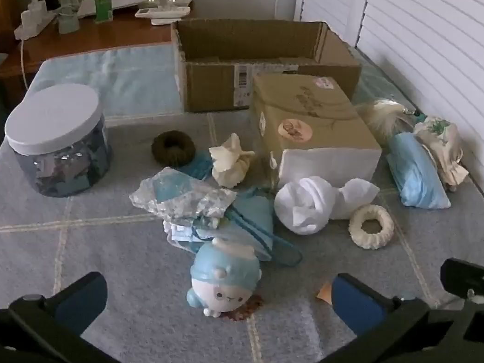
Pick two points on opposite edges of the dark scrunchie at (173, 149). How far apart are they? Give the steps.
Actual span: about 4.3 cm
Opposite edges: (153, 156), (192, 142)
Apparent span = sqrt((192 - 153)^2 + (156 - 142)^2) = 41 px
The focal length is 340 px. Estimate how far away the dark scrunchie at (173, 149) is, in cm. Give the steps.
Depth = focal length * actual span / apparent span = 340 * 4.3 / 41 = 35.7 cm
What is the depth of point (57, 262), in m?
0.262
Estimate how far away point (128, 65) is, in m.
0.489
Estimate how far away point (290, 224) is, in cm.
27.0
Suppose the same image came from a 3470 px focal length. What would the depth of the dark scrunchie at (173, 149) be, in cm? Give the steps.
Depth = focal length * actual span / apparent span = 3470 * 4.3 / 41 = 363.9 cm
